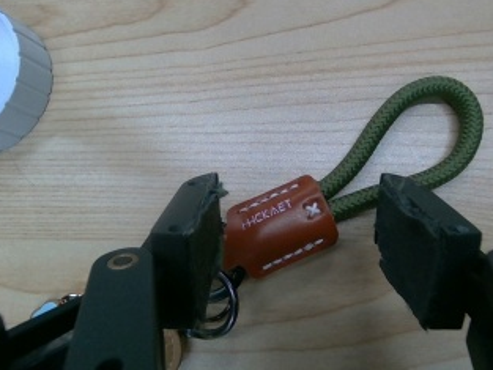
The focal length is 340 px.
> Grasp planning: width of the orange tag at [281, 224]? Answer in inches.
1.0 inches
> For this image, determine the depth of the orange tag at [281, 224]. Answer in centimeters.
11.1 centimeters
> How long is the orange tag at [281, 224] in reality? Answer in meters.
0.037 meters
